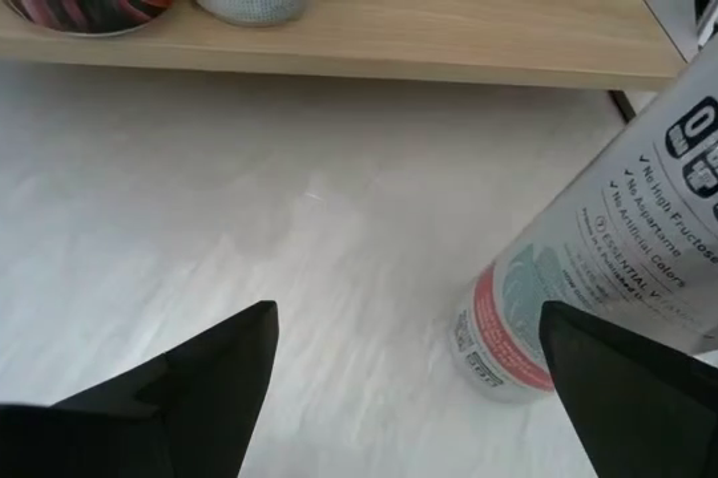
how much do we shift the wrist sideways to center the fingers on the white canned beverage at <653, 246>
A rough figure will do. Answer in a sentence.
I'd say 5 cm to the right.

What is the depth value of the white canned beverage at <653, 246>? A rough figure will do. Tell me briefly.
9 cm, roughly.

